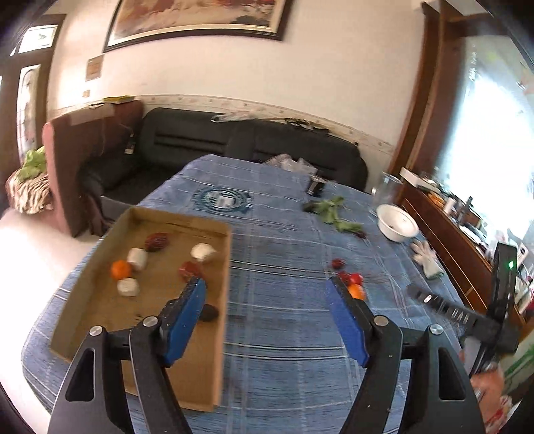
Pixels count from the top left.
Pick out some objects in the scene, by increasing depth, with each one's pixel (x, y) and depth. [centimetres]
cardboard box: [196, 379]; 17.4 cm
white mushroom: [128, 286]; 22.5 cm
orange fruit: [120, 269]; 23.3 cm
white mushroom: [137, 258]; 26.2 cm
red fruit: [188, 269]; 27.8 cm
dark red date: [155, 242]; 30.8 cm
white mushroom: [202, 252]; 31.3 cm
orange fruit: [356, 291]; 31.6 cm
red fruit: [355, 278]; 34.9 cm
red fruit: [344, 276]; 35.8 cm
red fruit: [337, 263]; 38.6 cm
white glove: [425, 256]; 46.2 cm
green leafy vegetable: [326, 209]; 57.9 cm
white bowl: [394, 222]; 58.7 cm
clear plastic pitcher: [386, 190]; 62.2 cm
clear plastic bag: [301, 166]; 111.1 cm
black leather sofa: [167, 140]; 136.4 cm

